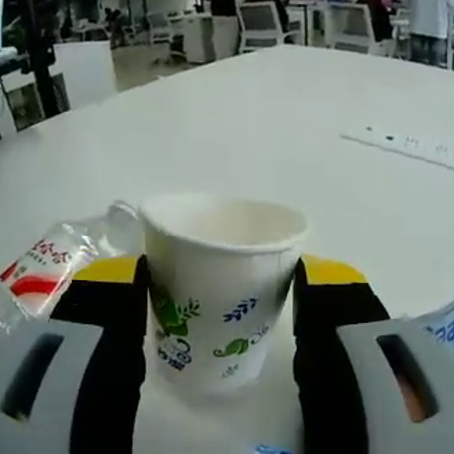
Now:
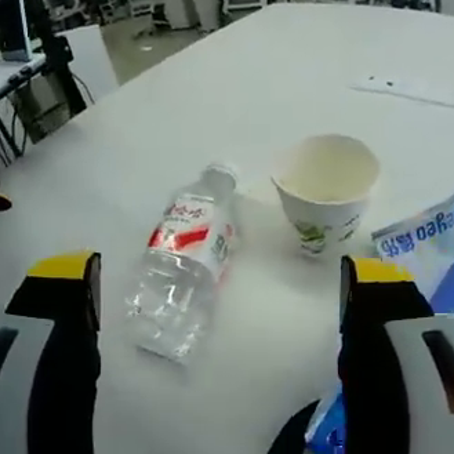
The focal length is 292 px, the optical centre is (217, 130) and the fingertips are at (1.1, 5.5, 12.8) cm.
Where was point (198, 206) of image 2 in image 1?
[67, 248]
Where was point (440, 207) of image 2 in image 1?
[431, 318]
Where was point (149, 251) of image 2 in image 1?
out of view
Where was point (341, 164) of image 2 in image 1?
[258, 224]
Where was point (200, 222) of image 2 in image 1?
[56, 270]
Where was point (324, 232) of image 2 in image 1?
[187, 319]
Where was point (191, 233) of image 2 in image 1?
[38, 281]
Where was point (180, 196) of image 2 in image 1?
[61, 230]
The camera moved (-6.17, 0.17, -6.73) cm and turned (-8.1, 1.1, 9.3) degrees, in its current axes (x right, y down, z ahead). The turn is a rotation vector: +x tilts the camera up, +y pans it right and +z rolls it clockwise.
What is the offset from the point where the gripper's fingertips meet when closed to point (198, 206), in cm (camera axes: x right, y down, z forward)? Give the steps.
In image 1: (67, 248)
Lens distortion: too large to triangulate
Depth by eye ≈ 20.8 cm
Right of the camera = (x − centre x) × depth / focal length = (198 − 217) × 20.8 / 292 = -1.4 cm
Down from the camera = (y − centre y) × depth / focal length = (206 − 130) × 20.8 / 292 = 5.4 cm
From the fingertips = (right, down, depth) − fingertips = (-1.4, 5.4, 20.8) − (1.1, 5.5, 12.8) = (-2.5, -0.1, 8.0) cm
Would the fingertips close on that exact spot? no
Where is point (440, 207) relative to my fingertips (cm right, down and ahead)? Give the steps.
In image 1: (431, 318)
Lens distortion: too large to triangulate
Depth by eye ≈ 17.4 cm
Right of the camera ≈ 17.6 cm
Down from the camera ≈ 6.1 cm
From the fingertips = (right, down, depth) − fingertips = (17.6, 6.1, 17.4) − (1.1, 5.5, 12.8) = (16.5, 0.6, 4.6) cm
Would the fingertips close on that exact spot? no
